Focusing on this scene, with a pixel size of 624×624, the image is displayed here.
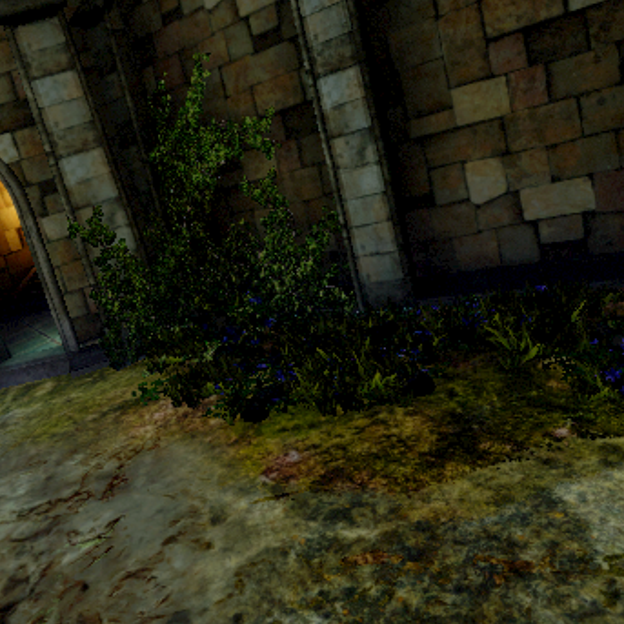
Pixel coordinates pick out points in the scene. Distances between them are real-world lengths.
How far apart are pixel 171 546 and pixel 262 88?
20.7 ft

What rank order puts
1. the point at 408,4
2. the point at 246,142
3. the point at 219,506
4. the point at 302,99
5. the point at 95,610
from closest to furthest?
the point at 95,610
the point at 219,506
the point at 408,4
the point at 302,99
the point at 246,142

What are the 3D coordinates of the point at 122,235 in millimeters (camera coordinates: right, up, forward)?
(-2872, 1153, 8357)

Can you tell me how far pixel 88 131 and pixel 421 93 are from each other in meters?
4.65

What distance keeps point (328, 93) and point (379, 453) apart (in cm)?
460

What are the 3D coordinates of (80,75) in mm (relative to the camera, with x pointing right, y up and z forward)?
(-3397, 3473, 7940)

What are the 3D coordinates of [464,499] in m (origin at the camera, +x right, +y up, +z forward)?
(0.94, -1.20, 4.04)

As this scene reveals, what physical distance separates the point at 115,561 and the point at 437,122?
6013mm

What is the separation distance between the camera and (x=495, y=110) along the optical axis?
280 inches

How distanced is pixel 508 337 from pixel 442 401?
1.16 m

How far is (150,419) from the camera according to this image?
6311 millimetres

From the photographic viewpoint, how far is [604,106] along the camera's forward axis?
670cm

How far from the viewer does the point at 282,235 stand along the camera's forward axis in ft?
27.8

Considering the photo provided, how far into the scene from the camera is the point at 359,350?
20.3 feet

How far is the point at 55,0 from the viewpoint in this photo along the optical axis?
761cm

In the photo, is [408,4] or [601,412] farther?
[408,4]

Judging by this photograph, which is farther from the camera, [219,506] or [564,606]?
[219,506]

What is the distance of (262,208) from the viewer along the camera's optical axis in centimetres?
871

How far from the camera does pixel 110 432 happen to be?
20.4 feet

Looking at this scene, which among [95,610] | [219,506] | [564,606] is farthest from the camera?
[219,506]

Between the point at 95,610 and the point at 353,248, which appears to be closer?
the point at 95,610

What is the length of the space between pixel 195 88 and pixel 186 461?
230 inches

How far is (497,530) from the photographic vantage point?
372 cm
